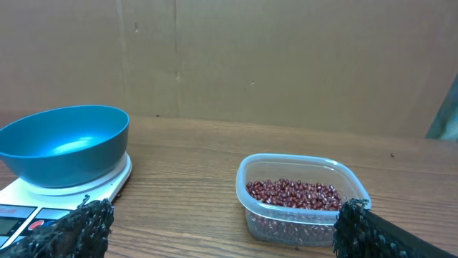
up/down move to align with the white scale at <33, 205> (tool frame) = 5.8 in down
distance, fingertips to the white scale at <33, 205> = 13.2 in
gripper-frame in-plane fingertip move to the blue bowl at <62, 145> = 11.1 in to the left, then 4.7 in down
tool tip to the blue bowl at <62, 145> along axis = 10.6 in
